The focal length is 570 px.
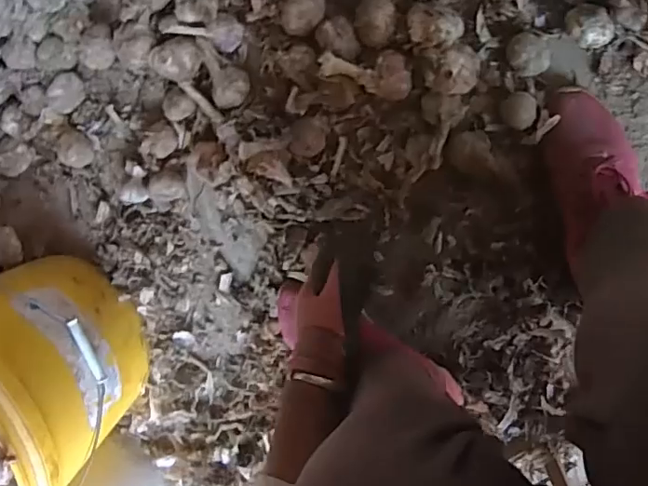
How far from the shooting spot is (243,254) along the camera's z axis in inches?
27.32

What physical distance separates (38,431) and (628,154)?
2.135ft

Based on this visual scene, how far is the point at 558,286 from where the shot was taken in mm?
627

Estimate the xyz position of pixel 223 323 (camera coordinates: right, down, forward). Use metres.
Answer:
(-0.130, 0.105, 0.730)

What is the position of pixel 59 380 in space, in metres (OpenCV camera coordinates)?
(-0.273, 0.143, 0.536)

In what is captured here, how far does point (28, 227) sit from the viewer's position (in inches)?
28.93

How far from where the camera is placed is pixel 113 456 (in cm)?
75.2

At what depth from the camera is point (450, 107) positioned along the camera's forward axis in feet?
1.862

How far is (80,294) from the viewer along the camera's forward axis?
0.647 m

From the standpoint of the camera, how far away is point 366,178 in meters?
0.629

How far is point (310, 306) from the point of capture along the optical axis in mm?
525

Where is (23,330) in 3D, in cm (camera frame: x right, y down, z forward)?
(-30.9, 9.0, 52.8)

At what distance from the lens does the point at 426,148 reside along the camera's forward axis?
600 millimetres
